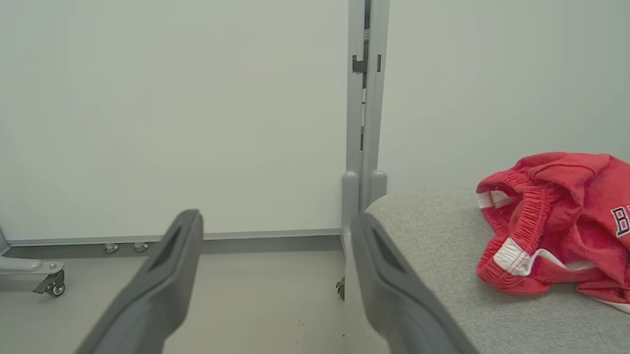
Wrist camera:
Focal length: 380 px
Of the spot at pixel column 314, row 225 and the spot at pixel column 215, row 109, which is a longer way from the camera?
The spot at pixel column 314, row 225 is deeper.

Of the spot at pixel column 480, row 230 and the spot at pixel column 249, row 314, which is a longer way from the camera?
The spot at pixel column 249, row 314 is deeper.

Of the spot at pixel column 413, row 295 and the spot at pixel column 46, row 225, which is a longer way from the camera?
The spot at pixel column 46, row 225 is deeper.

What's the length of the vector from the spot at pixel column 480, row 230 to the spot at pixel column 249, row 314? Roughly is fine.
roughly 21 inches

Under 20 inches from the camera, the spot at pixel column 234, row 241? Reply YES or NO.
NO

